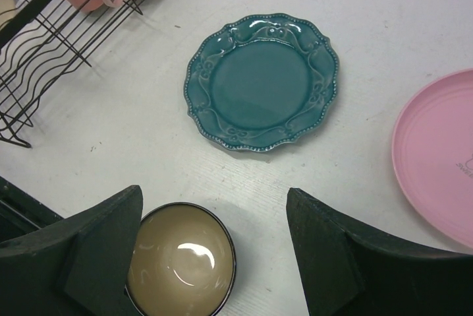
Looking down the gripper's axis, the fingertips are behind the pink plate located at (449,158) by 115 mm.
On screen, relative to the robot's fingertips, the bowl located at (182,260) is lower.
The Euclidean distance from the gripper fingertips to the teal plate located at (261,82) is 274 mm.
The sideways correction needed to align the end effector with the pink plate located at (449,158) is 254 mm to the right.
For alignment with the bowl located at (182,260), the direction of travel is left.
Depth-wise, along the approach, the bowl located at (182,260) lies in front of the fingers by 44 mm.
